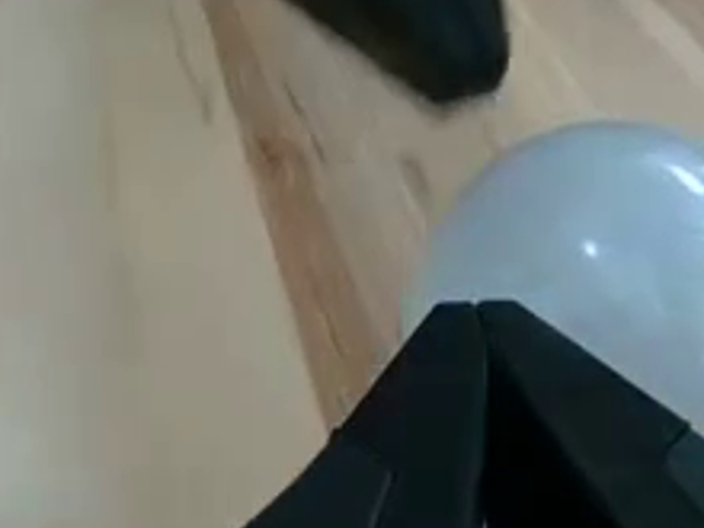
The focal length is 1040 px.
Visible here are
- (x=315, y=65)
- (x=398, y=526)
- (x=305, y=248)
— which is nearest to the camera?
(x=398, y=526)

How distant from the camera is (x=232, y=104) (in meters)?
0.40

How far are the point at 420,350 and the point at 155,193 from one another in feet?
0.94

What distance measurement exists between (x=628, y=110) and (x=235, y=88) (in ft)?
0.51

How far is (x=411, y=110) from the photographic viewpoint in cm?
40.0

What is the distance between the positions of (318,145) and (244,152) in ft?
0.09

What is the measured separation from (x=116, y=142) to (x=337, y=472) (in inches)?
13.08

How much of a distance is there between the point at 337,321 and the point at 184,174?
3.53 inches

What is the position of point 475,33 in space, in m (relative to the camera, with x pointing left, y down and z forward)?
(-0.015, -0.027, 0.121)

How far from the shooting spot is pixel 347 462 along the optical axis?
0.07 m

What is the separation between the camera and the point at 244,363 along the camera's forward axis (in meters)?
0.31

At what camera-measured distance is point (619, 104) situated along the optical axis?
15.90 inches

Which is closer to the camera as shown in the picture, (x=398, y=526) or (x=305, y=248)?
(x=398, y=526)

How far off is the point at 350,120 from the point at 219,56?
0.07m

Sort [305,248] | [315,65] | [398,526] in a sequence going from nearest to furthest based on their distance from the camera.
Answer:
[398,526]
[305,248]
[315,65]

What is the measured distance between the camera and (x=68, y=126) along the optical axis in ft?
1.29

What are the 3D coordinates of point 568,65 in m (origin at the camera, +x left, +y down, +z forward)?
(-0.089, -0.082, 0.422)

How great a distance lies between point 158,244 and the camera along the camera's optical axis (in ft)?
1.14

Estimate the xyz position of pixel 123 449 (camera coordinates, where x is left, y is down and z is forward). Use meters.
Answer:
(0.062, 0.050, 0.292)

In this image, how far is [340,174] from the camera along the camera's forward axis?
1.225ft

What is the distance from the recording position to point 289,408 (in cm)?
30.2

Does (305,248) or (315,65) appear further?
(315,65)
